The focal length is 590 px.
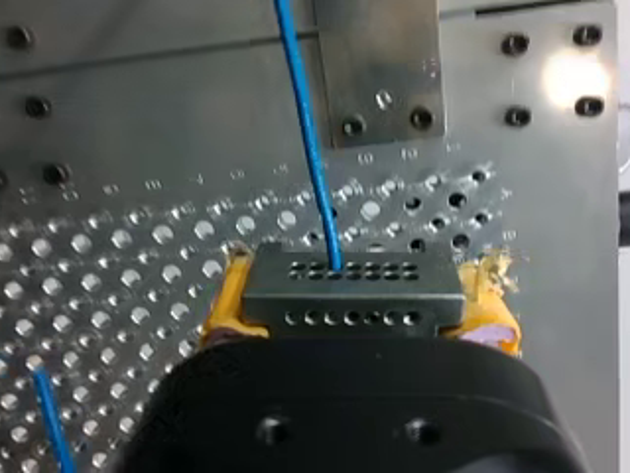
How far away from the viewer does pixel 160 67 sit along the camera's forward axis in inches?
10.59

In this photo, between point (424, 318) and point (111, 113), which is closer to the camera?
point (424, 318)

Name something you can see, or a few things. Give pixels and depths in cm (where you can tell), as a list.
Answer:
- bolted metal plate [378,60]: 25.5 cm
- connector [347,294]: 11.4 cm
- cable [304,119]
- table [83,257]: 29.6 cm

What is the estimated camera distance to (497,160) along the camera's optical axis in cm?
26.5

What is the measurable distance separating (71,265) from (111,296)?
0.080ft

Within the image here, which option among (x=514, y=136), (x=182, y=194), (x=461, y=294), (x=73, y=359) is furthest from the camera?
(x=73, y=359)

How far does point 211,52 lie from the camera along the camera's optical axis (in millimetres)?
265

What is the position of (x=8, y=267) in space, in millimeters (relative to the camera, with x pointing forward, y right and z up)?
(301, -150, -15)

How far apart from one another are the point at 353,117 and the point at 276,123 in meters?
0.036

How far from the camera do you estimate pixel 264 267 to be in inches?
4.94

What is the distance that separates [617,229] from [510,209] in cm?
5.0

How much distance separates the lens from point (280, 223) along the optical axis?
283 mm

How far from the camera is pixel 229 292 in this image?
0.126 meters

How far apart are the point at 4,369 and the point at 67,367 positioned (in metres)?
0.035

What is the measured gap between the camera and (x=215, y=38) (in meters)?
0.264

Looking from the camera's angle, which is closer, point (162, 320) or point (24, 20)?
point (24, 20)

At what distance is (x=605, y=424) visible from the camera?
294 mm

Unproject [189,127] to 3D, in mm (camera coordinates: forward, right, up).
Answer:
(275, -57, 50)
